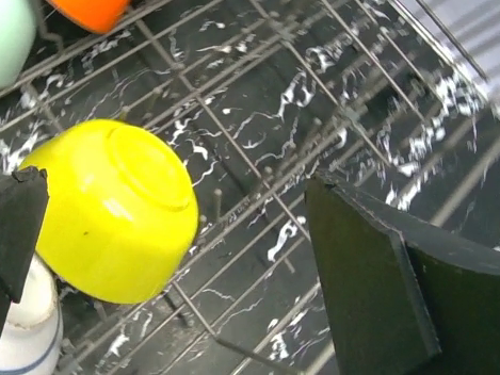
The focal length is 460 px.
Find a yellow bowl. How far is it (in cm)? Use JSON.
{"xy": [122, 212], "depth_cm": 23.1}
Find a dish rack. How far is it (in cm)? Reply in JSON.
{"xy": [281, 31], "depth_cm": 48.2}
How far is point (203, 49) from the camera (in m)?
0.449
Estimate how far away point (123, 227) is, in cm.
23.0
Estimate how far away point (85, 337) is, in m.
0.345
